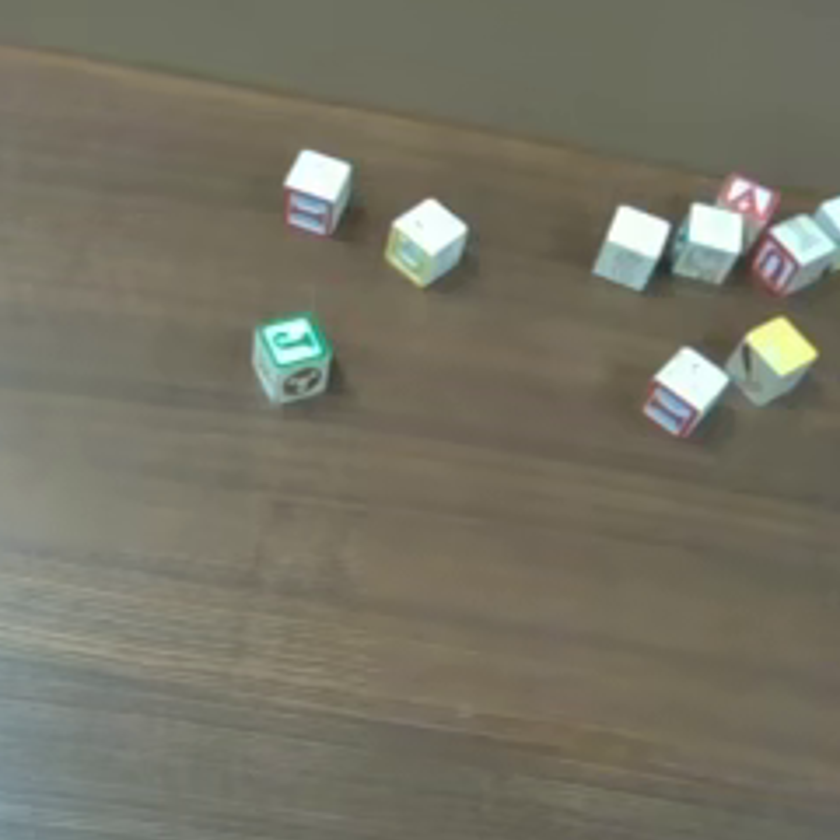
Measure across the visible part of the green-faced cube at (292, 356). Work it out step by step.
True size: about 4.2 cm
Edge pixels: (280, 318), (306, 398)
Size in pixels = sqrt((306 - 280)^2 + (398 - 318)^2) = 84 px
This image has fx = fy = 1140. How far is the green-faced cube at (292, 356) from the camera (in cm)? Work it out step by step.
Depth = focal length * true size / size in pixels = 1140 * 4.2 / 84 = 57.0 cm
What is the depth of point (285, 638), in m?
0.516
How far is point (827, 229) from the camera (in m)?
0.657
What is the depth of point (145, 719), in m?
0.490
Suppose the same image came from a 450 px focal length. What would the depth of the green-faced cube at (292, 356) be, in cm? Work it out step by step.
Depth = focal length * true size / size in pixels = 450 * 4.2 / 84 = 22.5 cm
